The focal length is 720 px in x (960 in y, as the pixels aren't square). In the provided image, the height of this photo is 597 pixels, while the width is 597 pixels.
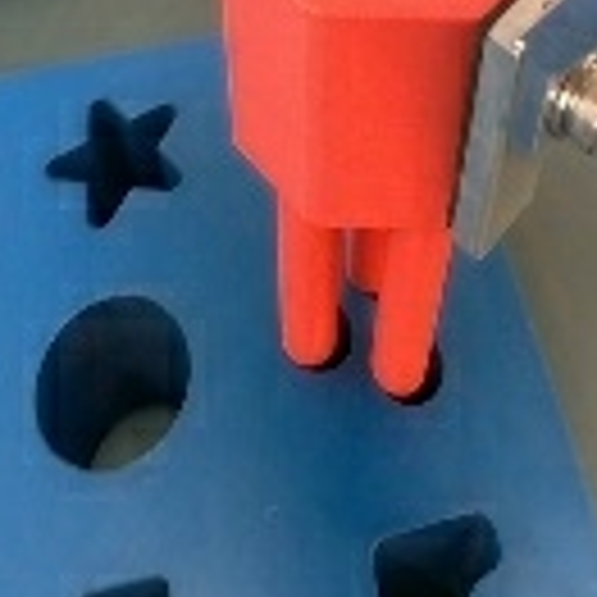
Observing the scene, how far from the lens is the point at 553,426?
0.188 meters

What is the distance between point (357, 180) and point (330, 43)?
2.3cm

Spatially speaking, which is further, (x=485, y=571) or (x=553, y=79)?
(x=485, y=571)

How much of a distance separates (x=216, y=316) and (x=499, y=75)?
0.390 feet

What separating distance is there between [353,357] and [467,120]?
8.8 centimetres

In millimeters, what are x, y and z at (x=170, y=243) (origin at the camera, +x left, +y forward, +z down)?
(39, 222, -13)

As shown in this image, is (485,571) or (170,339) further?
(170,339)

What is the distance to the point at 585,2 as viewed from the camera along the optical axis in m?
0.095

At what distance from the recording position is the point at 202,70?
25.7cm

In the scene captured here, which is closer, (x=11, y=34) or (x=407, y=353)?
(x=407, y=353)

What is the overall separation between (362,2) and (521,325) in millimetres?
113

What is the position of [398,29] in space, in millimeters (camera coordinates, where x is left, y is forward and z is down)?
(-16, 111, -32)

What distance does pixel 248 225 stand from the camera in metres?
0.223

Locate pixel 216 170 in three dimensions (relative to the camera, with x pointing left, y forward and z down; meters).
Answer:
(0.027, 0.235, -0.031)

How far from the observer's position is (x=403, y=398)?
202 mm

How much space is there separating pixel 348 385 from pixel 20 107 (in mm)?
142

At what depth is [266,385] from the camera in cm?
19.8

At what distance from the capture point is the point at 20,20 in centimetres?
35.4

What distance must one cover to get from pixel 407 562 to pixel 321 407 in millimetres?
38

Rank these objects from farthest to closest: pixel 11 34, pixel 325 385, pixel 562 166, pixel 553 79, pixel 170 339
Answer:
pixel 11 34 > pixel 562 166 > pixel 170 339 > pixel 325 385 > pixel 553 79

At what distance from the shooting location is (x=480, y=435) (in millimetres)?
188

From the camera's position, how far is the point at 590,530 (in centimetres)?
17.4

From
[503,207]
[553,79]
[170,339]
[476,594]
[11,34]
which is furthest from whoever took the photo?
[11,34]
